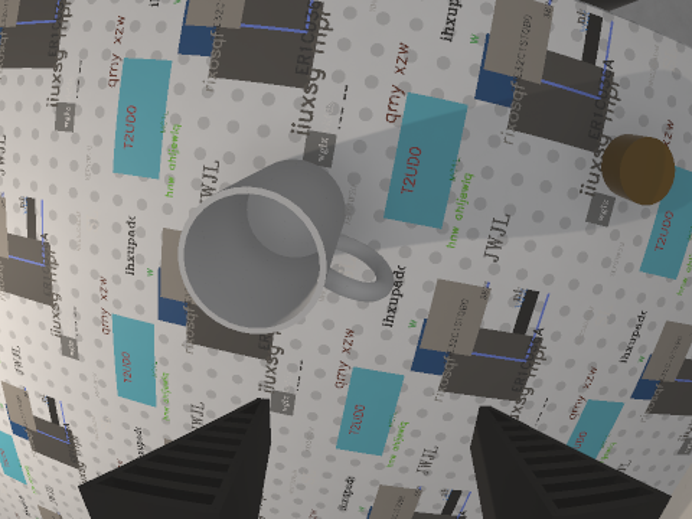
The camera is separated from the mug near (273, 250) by 32.1 cm.
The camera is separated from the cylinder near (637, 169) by 26.0 cm.
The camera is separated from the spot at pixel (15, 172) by 32.1 cm.
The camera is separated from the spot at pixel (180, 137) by 30.5 cm.
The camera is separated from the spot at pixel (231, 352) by 35.4 cm.
